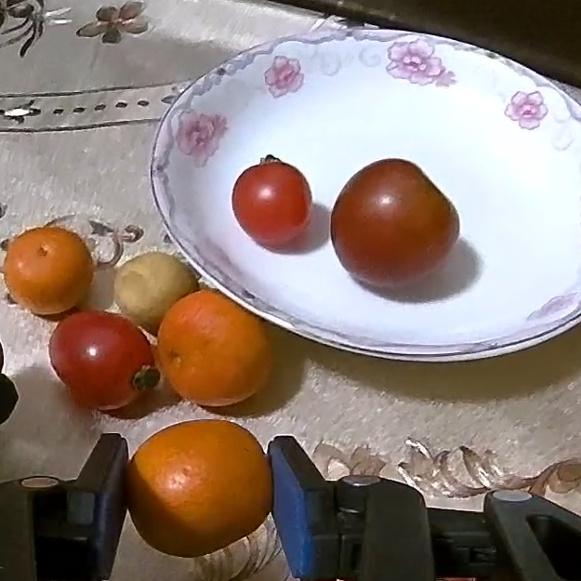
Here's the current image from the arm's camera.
From the camera's view, which of the two is not the leftmost: the orange near (199, 480) or the small red tomato near (101, 358)? -> The orange
If the lens is focused on the orange near (199, 480), should I tell the photographer to turn the focus nearer or farther to sharpen the small red tomato near (101, 358)? -> Farther
If you stood opposite the camera facing the lens, which side is the small red tomato near (101, 358) on, left or right? -> Right
Is pulling the dark tomato near (395, 223) to the right in the photo a way to move it away from the orange near (199, 480)? -> Yes
If a ripple spread out evenly in all directions from the camera, which object would it pass second, the orange near (199, 480) or the dark tomato near (395, 223)? -> The dark tomato
To push the dark tomato near (395, 223) off the nearer of the photo's left and right edges, which side of it do I poke, right or left? -> Left
